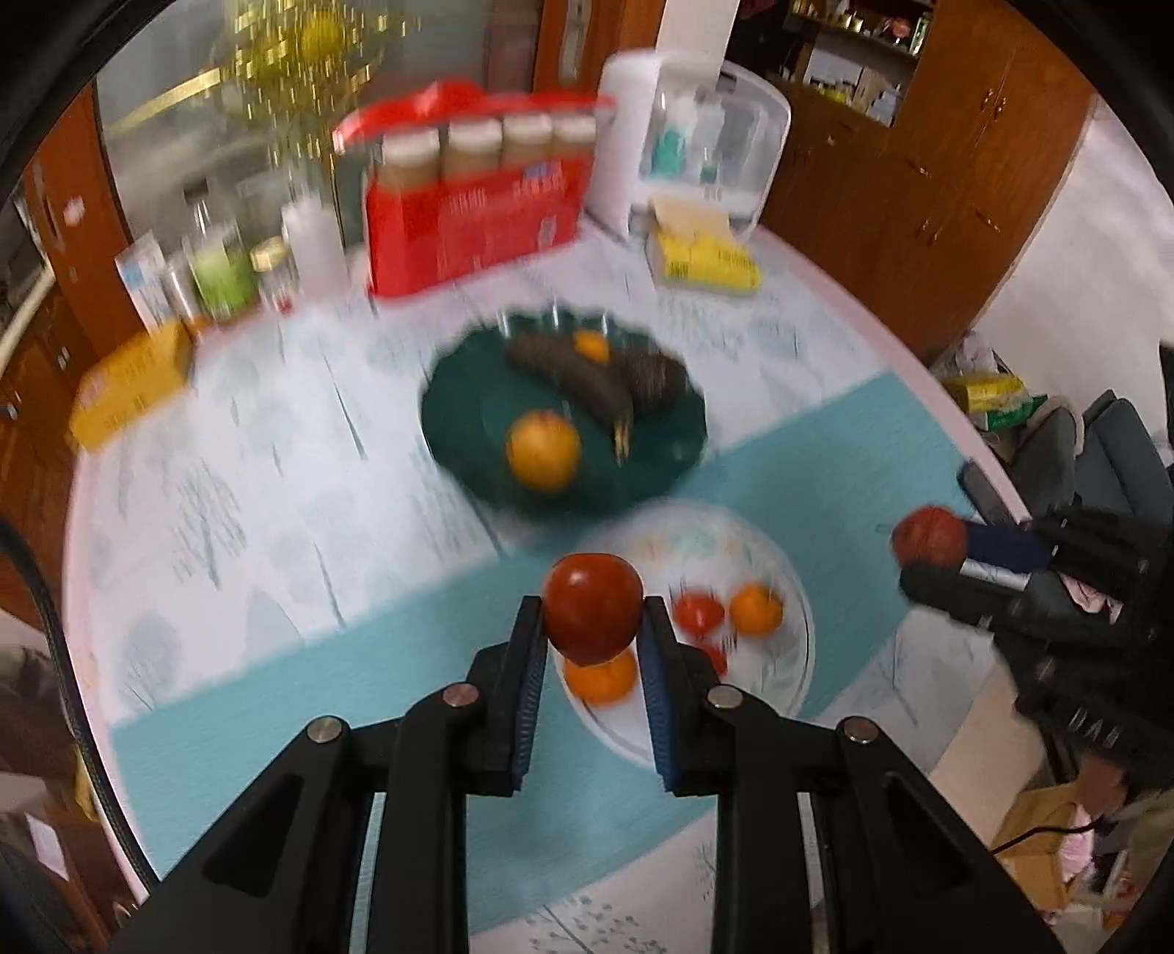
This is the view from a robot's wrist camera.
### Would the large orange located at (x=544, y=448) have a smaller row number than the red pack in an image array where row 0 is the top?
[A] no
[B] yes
[A]

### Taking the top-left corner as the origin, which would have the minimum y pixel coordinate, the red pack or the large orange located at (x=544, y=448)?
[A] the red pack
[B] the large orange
[A]

